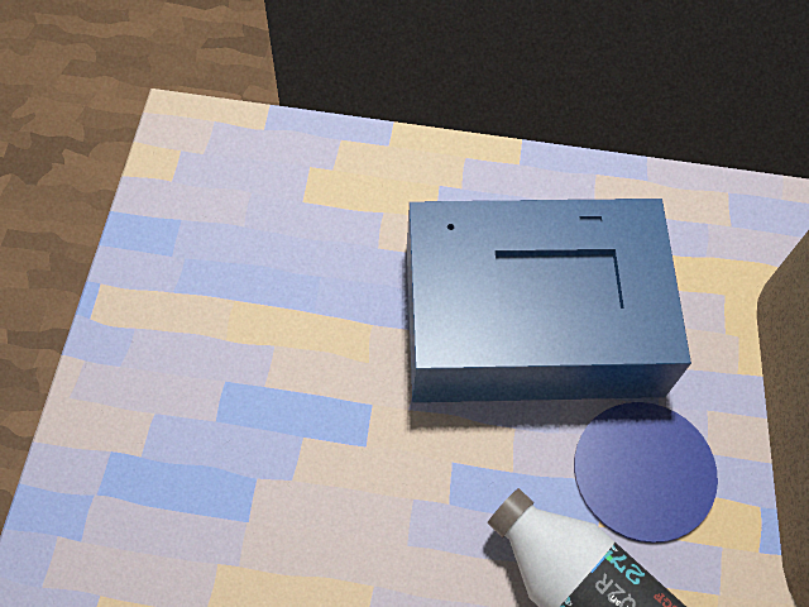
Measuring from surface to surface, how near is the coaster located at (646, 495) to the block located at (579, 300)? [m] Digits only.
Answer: 0.004
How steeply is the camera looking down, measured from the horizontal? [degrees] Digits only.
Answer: 64
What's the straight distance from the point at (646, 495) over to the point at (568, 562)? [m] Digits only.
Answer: 0.104
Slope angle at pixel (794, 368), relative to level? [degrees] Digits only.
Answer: 90
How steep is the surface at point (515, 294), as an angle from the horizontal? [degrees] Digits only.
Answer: 0
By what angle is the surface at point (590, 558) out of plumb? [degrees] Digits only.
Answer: 80
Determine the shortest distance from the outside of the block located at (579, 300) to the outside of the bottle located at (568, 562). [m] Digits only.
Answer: 0.071
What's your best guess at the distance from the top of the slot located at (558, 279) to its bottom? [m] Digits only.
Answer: 0.008
